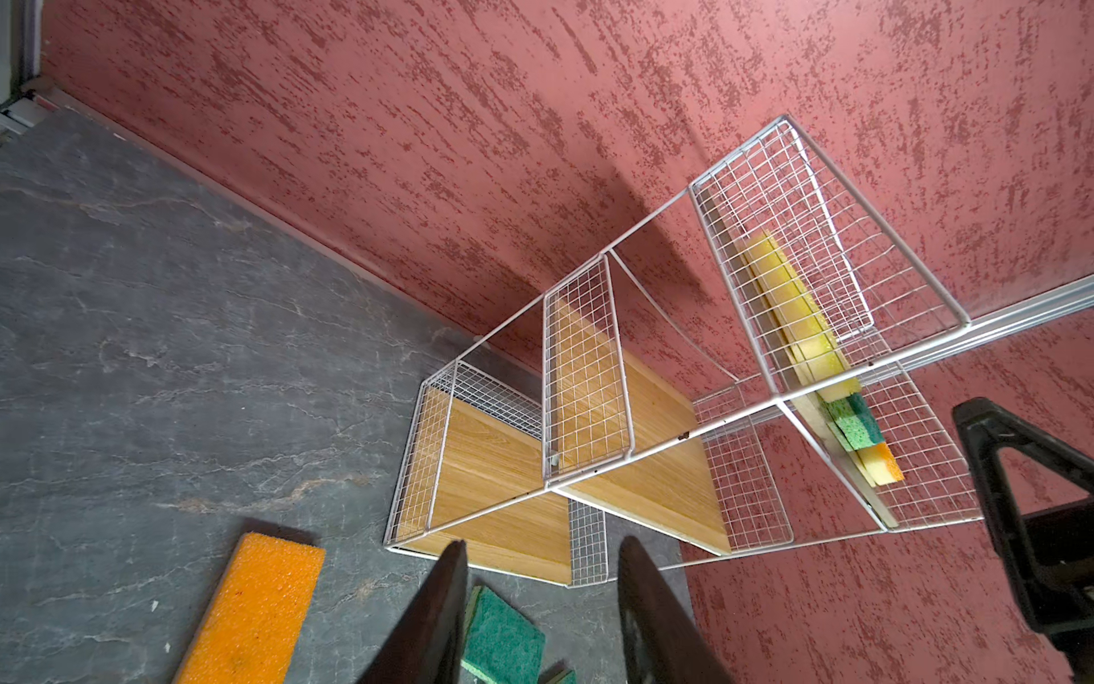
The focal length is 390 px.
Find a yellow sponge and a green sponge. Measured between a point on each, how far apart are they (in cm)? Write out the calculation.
Yellow sponge: pixel (245, 642), depth: about 29.3 cm
Green sponge: pixel (503, 639), depth: about 44.8 cm
Gap in the image plane: about 21.2 cm
Depth gap = 44.8 - 29.3 = 15.5 cm
Total distance = sqrt(gap in the image plane^2 + depth gap^2) = sqrt(21.2^2 + 15.5^2) = 26.3 cm
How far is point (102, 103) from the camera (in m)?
0.391
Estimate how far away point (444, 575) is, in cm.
7.9
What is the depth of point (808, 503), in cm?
79.5
